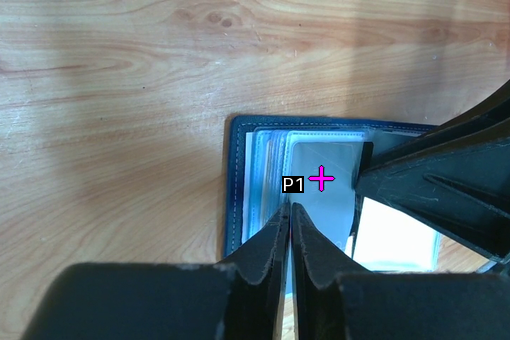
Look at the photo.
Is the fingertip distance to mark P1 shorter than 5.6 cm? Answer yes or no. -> yes
